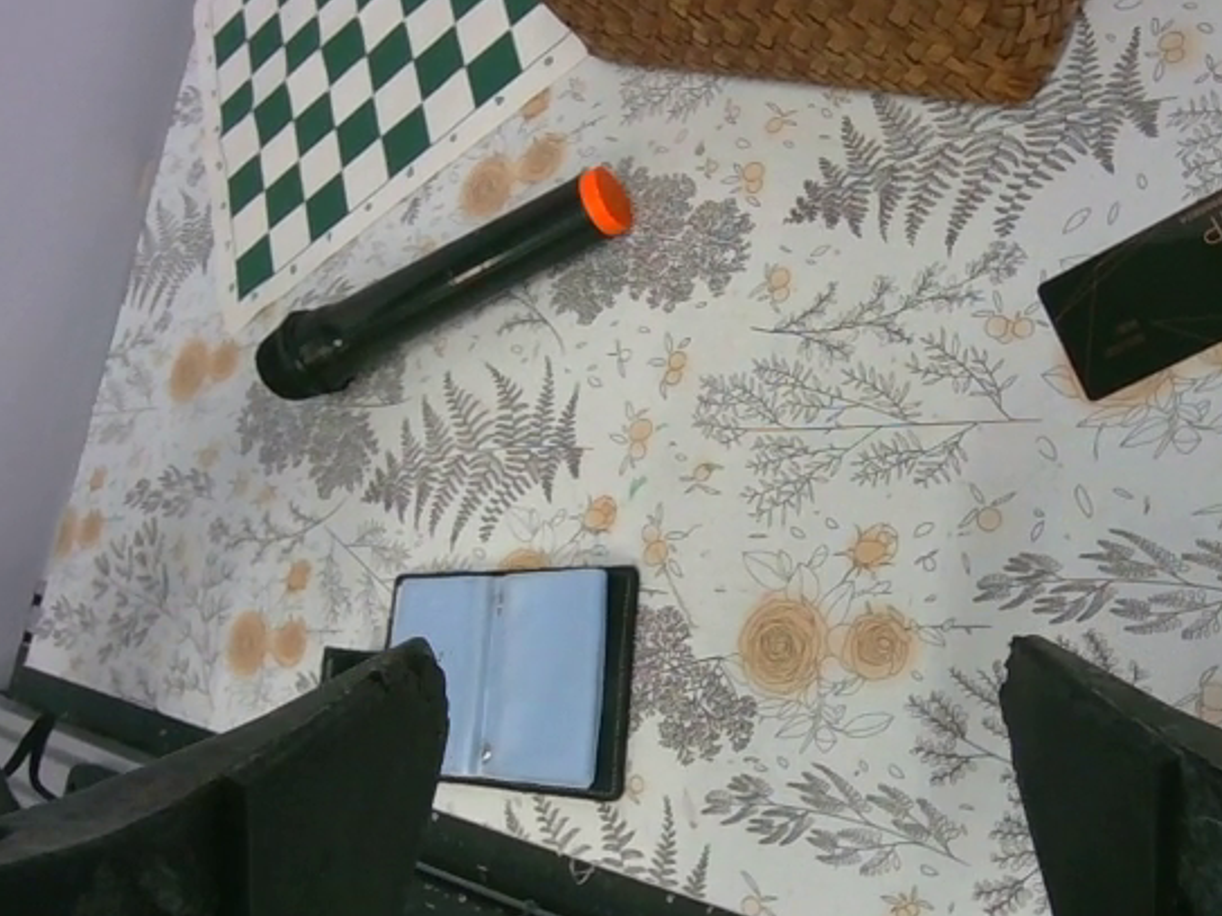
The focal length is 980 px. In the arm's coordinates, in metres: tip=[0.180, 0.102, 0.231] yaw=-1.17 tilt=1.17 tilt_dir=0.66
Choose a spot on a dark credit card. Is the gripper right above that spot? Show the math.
Dark credit card: pixel (1214, 273)
Where the gripper would land: (1063, 711)
Error right in the image ≈ 0.064 m
Error up in the image ≈ 0.151 m
Image right, in the arm's axes = (cos(yaw), sin(yaw)) = (cos(-1.17), sin(-1.17)) = (0.390, -0.921)
Image up, in the arm's axes = (-sin(yaw), cos(yaw)) = (0.921, 0.390)
Move = error right × image right + error up × image up = 0.064 × (0.390, -0.921) + 0.151 × (0.921, 0.390) = (0.164, 0.000) m
New position = tip + move = (0.180, 0.102) + (0.164, 0.000) = (0.344, 0.102) m
Distance to move = √(0.164² + 0.000²) = 0.164 m
Lined up (within 0.02 m)? 0.164 ≥ 0.02, so no
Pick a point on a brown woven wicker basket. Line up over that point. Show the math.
Brown woven wicker basket: pixel (955, 39)
Where the gripper would land: (1063, 711)
Error right in the image ≈ -0.010 m
Error up in the image ≈ 0.245 m
Image right, in the arm's axes = (cos(yaw), sin(yaw)) = (cos(-1.17), sin(-1.17)) = (0.390, -0.921)
Image up, in the arm's axes = (-sin(yaw), cos(yaw)) = (0.921, 0.390)
Move = error right × image right + error up × image up = -0.010 × (0.390, -0.921) + 0.245 × (0.921, 0.390) = (0.222, 0.105) m
New position = tip + move = (0.180, 0.102) + (0.222, 0.105) = (0.402, 0.207) m
Distance to move = √(0.222² + 0.105²) = 0.246 m
Lined up already (within 0.02 m)? 0.246 ≥ 0.02, so no
